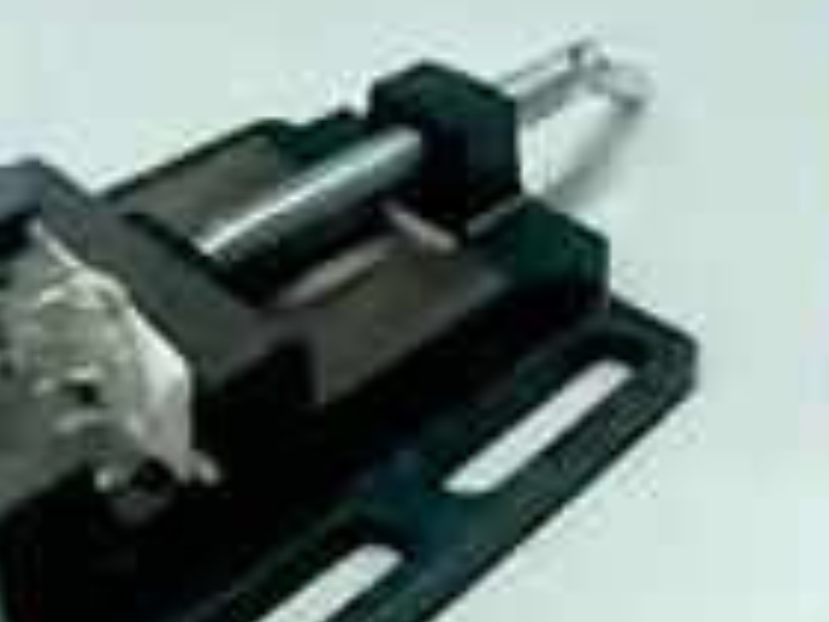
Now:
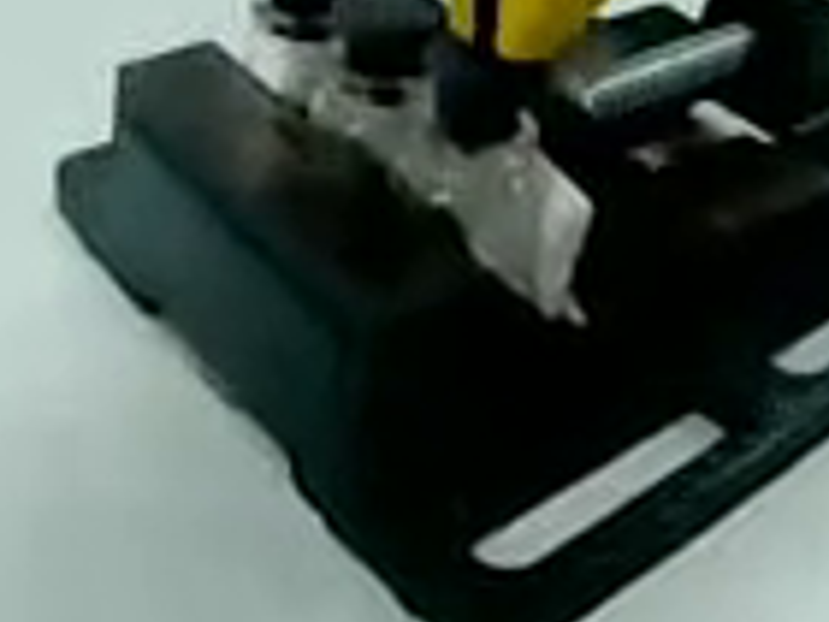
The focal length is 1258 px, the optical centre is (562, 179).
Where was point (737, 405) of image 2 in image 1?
[413, 530]
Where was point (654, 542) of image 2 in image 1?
out of view
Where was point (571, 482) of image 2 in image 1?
out of view
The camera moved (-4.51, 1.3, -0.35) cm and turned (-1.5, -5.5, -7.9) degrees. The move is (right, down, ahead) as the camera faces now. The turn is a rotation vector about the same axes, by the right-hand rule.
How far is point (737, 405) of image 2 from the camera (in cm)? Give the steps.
In image 1: (413, 530)
Lens distortion: too large to triangulate
Depth by eye ≈ 22.0 cm
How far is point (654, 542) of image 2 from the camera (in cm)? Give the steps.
In image 1: out of view, so can't triangulate
Depth by eye ≈ 19.2 cm
